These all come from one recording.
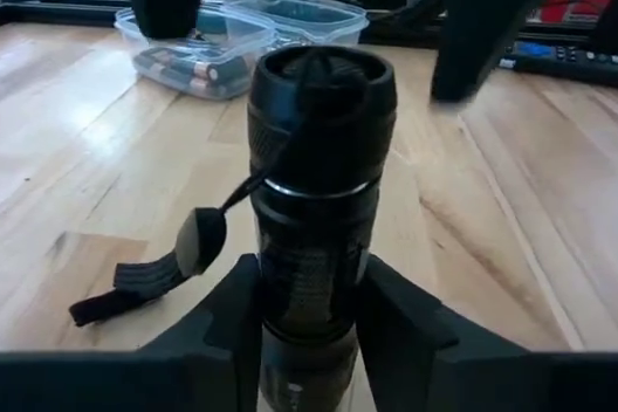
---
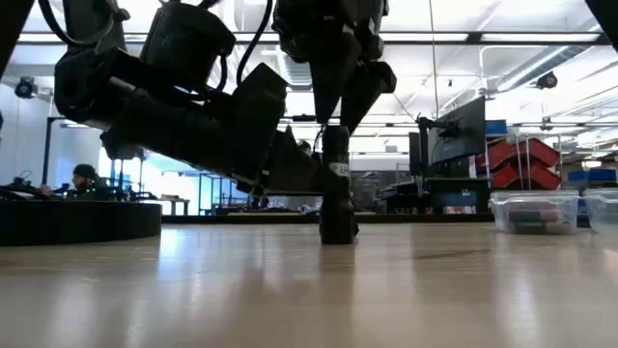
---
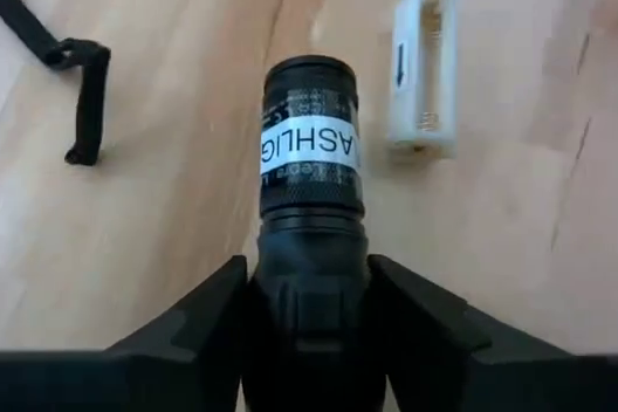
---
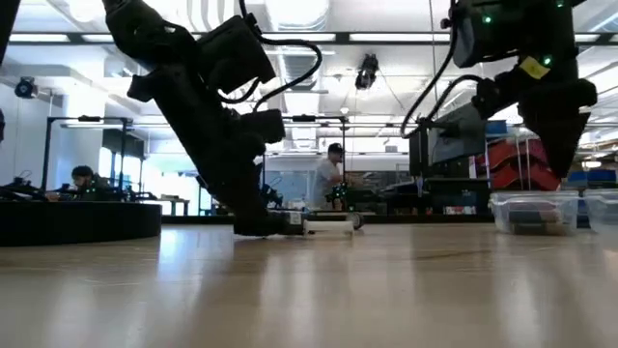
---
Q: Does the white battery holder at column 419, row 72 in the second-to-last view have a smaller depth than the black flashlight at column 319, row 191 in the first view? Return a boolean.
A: false
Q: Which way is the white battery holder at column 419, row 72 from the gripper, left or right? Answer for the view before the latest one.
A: right
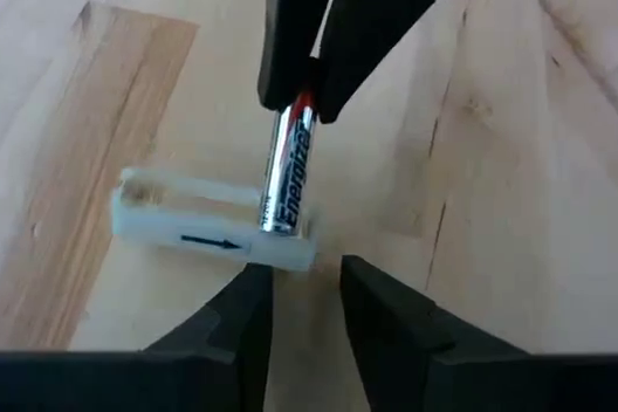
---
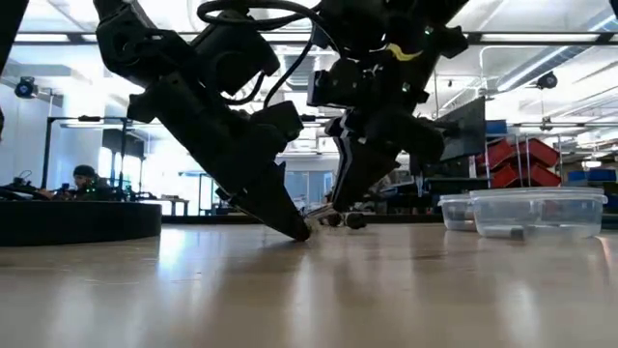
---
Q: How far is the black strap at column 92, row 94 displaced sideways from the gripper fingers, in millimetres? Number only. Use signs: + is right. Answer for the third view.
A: -68
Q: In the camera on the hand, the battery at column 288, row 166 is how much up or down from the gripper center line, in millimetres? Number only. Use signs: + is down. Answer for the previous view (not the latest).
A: -33
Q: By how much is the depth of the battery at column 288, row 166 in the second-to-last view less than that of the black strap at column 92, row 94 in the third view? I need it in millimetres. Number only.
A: 33
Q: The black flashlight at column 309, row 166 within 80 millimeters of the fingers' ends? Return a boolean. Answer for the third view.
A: true
